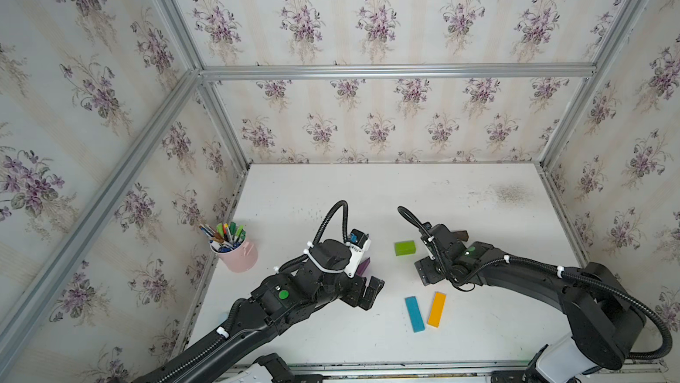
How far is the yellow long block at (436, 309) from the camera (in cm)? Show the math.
Opposite edges: (432, 326), (441, 292)
Physical span: about 9.4 cm
Span in the image = sqrt((441 - 432)^2 + (326 - 292)^2) = 35 px
Focal length: about 320 px
Distance from the camera = focal length * physical span / span in the image = 320 * 9.4 / 35 = 85.9 cm
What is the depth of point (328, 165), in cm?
124.6
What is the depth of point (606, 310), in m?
0.480
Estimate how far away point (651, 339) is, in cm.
80.7
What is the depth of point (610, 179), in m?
0.960
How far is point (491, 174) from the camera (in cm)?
122.5
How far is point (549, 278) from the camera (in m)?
0.507
